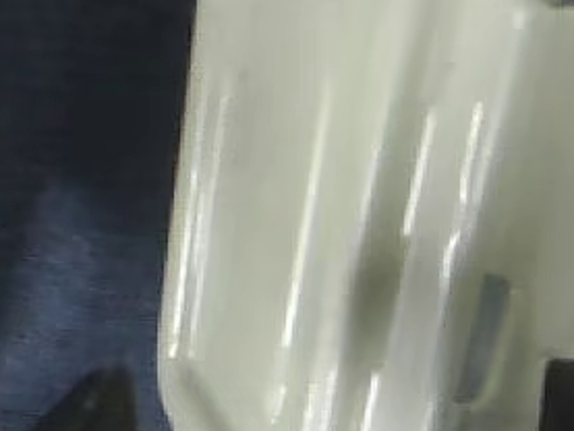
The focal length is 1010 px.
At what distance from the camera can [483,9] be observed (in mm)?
127

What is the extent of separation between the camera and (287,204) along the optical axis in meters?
0.168

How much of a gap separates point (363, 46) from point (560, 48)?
3.1 cm

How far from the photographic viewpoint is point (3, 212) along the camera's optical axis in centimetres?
24.8

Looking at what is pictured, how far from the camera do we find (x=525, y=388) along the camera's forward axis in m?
0.137

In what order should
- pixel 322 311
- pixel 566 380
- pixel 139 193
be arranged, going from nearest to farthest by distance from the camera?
pixel 566 380
pixel 322 311
pixel 139 193

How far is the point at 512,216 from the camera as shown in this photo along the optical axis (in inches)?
5.10

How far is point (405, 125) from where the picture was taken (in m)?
0.136

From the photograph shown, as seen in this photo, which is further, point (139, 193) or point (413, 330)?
point (139, 193)

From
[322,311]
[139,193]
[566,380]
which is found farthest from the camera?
[139,193]

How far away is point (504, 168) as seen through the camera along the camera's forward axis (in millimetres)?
127

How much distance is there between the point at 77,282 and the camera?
0.862 ft

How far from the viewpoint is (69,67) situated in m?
0.245

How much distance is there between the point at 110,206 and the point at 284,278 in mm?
99

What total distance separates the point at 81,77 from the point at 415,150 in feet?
0.431

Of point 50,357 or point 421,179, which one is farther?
point 50,357

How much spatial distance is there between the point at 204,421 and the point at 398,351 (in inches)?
2.74

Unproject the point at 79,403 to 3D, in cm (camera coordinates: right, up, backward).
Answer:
(-2.1, -1.9, -10.7)

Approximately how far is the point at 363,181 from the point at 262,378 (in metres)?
0.051

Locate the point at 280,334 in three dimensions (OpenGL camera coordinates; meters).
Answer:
(-0.001, -0.020, -0.171)

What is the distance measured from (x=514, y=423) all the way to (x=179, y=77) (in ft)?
0.477

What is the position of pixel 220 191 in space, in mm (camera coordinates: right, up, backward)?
(-13, 5, -197)

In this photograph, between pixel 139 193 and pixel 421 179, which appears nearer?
pixel 421 179
